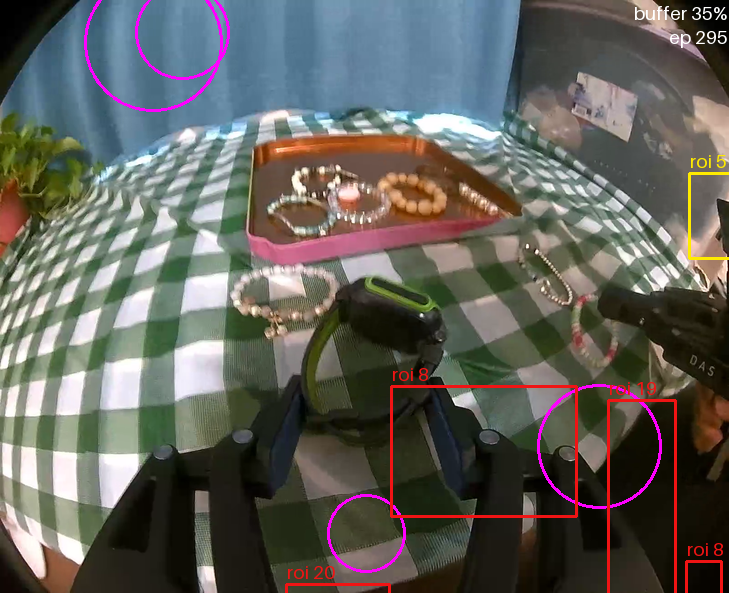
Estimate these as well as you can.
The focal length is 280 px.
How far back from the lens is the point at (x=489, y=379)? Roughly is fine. 0.13 m
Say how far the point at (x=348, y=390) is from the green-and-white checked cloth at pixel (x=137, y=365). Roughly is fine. 0.13 m
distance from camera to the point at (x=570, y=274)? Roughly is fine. 0.20 m
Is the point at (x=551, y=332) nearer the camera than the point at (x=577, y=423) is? no
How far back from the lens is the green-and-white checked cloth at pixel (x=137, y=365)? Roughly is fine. 0.12 m
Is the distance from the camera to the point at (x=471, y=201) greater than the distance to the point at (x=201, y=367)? yes
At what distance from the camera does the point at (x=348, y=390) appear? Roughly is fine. 0.13 m
